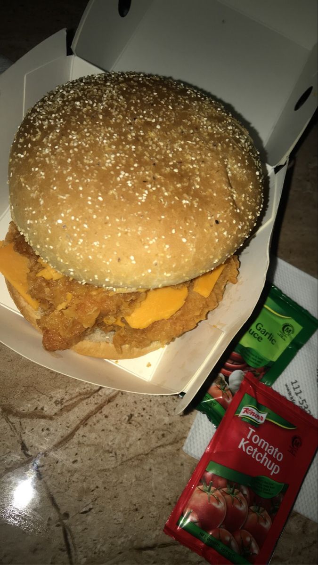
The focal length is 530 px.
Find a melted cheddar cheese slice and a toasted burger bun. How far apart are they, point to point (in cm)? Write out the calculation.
Melted cheddar cheese slice: at (157, 306), depth ≈ 24.2 cm
Toasted burger bun: at (128, 201), depth ≈ 20.2 cm
Offset across the image ≈ 4.3 cm
Depth offset = 24.2 - 20.2 = 4.0 cm
Distance = √(offset across the image² + depth offset²) = √(4.3² + 4.0²) = 5.9 cm
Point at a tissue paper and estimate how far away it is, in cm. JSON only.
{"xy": [287, 382], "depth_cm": 30.2}
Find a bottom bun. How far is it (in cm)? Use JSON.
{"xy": [92, 341], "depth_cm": 25.3}
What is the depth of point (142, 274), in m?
0.208
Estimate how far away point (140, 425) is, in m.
0.276
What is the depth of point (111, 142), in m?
0.208
